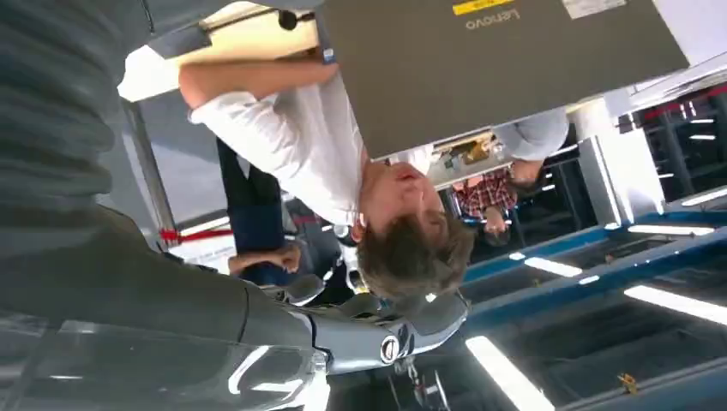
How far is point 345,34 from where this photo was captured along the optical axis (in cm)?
41.0

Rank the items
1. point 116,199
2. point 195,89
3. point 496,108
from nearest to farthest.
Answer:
point 496,108
point 195,89
point 116,199

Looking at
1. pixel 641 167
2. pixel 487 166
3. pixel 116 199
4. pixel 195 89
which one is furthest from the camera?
pixel 641 167

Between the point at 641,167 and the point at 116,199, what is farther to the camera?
the point at 641,167

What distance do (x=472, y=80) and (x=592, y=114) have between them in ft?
10.43

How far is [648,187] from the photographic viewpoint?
536.8 centimetres

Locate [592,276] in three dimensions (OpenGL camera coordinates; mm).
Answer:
(2802, -841, -4502)

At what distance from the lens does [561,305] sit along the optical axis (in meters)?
4.51

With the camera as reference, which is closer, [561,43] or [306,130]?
[561,43]

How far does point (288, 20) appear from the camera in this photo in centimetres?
50.0

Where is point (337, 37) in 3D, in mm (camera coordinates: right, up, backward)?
(-30, 190, -410)

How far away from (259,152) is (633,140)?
6.36m

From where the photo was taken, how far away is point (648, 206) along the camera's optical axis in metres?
5.38

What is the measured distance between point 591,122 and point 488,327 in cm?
274.2

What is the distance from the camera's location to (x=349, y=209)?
0.72 meters

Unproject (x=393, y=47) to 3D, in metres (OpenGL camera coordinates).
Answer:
(0.033, 0.177, -0.405)

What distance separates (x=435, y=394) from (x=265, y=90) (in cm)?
220.1

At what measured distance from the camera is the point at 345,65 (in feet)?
1.31

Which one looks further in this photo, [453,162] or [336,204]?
[453,162]

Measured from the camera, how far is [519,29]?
40.7cm

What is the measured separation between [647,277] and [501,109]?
534.9 centimetres

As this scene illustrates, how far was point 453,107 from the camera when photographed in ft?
1.26

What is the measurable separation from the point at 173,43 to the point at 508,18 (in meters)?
0.41
